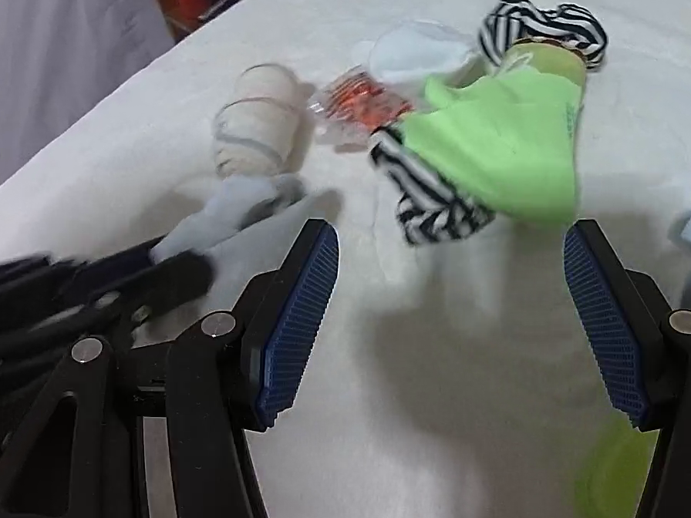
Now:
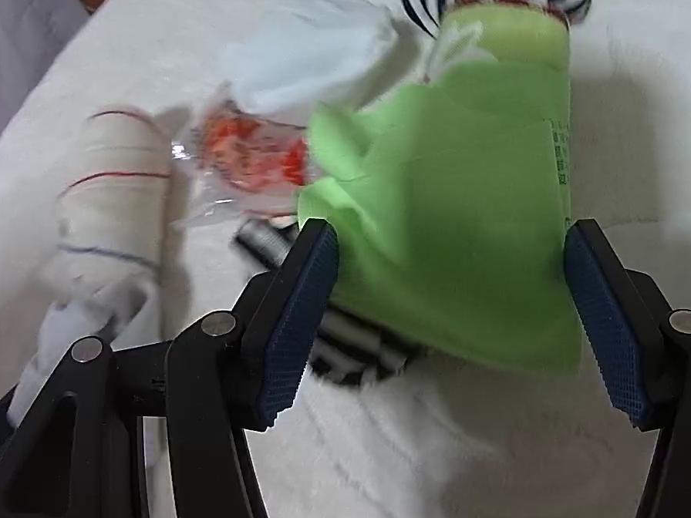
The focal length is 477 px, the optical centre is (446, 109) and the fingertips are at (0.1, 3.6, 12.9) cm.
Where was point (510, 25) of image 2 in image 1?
[549, 55]
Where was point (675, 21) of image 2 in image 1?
[665, 76]
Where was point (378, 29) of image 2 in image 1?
[469, 46]
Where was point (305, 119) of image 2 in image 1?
[412, 93]
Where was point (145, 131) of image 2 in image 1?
[294, 83]
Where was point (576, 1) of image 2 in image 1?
[594, 49]
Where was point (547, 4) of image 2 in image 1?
[575, 47]
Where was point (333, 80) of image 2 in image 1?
[437, 71]
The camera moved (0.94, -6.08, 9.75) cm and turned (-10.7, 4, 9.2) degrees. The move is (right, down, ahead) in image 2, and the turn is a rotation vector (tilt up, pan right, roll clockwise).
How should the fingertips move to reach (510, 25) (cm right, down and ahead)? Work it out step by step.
In image 1: (549, 55)
Lens distortion: small
Corrected for the turn = (549, 55) rotated by (10.7, -4, -9.2) degrees = (501, -51)
Shift in y = -51 - 25 = -76 px
Pixels from centre = -51 - 109 = -160 px
Depth = (focal length × move down - pixels from centre × move ahead) / shift = (477 × (-6.08) - (-160) × 9.75) / (-76) = (-2900.16 - (-1560)) / (-76) = -1340.16 / (-76) = 17.6 cm
Right of the camera = (x - centre x) × depth / focal length = (510 - 446) × 17.6 / 477 = 2.4 cm
Down from the camera = (y - centre y) × depth / focal length = (25 - 109) × 17.6 / 477 = -3.1 cm
Offset = (right, down, depth) - fingertips = (2.4, -3.1, 17.6) - (0.1, 3.6, 12.9) = (2.3, -6.7, 4.7) cm
Between the fingers? no
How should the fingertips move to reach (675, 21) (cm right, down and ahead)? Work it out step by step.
In image 1: (665, 76)
Lens distortion: significant, but it mostly cancels in the depth
Corrected for the turn = (665, 76) rotated by (10.7, -4, -9.2) degrees = (618, -46)
Shift in y = -46 - 21 = -67 px
Pixels from centre = -46 - 109 = -155 px
Depth = (focal length × move down - pixels from centre × move ahead) / shift = (477 × (-6.08) - (-155) × 9.75) / (-67) = (-2900.16 - (-1511.25)) / (-67) = -1388.91 / (-67) = 20.7 cm
Right of the camera ≈ 11.0 cm
Down from the camera ≈ -4.3 cm
Offset = (right, down, depth) - fingertips = (11.0, -4.3, 20.7) - (0.1, 3.6, 12.9) = (10.9, -7.9, 7.8) cm
Between the fingers? no
